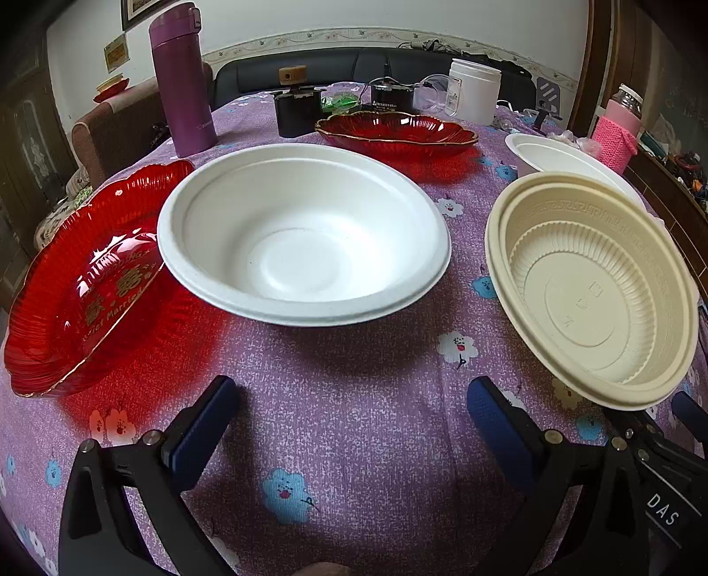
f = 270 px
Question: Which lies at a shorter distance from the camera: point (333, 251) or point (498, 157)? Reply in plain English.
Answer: Out of point (333, 251) and point (498, 157), closest to the camera is point (333, 251).

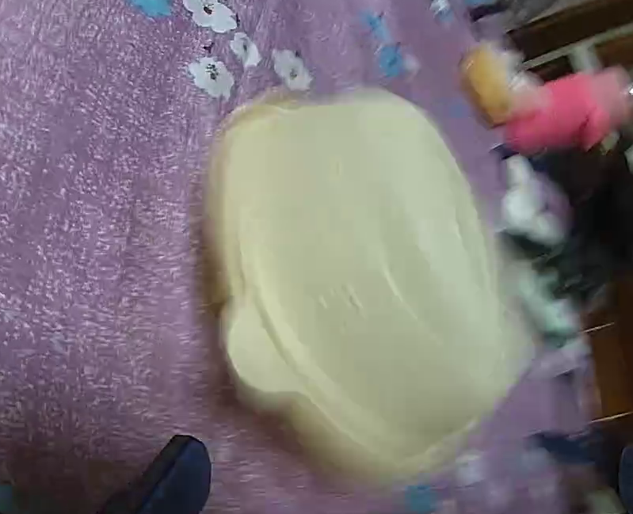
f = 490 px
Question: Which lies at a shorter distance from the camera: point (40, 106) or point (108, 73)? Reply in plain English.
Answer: Out of point (40, 106) and point (108, 73), closest to the camera is point (40, 106).

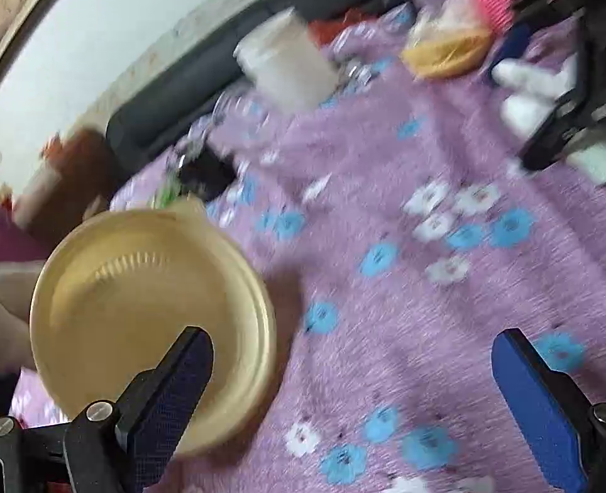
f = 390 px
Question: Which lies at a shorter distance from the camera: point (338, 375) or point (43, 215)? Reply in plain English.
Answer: Out of point (338, 375) and point (43, 215), closest to the camera is point (338, 375).

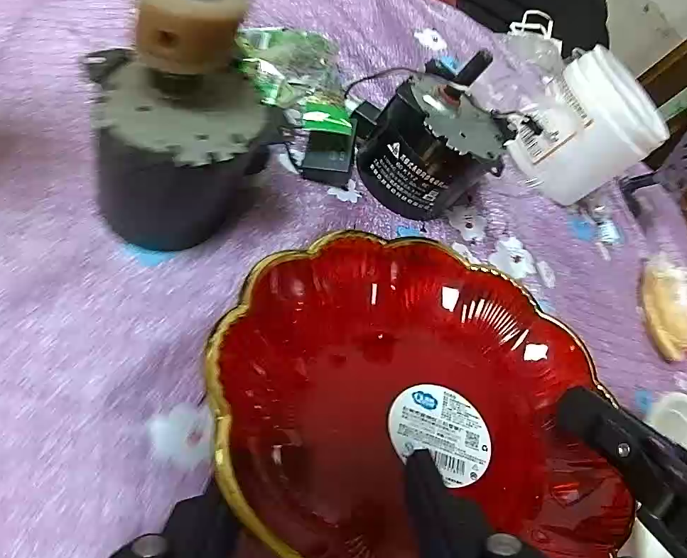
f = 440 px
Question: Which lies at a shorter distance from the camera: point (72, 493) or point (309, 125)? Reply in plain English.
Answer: Out of point (72, 493) and point (309, 125), closest to the camera is point (72, 493).

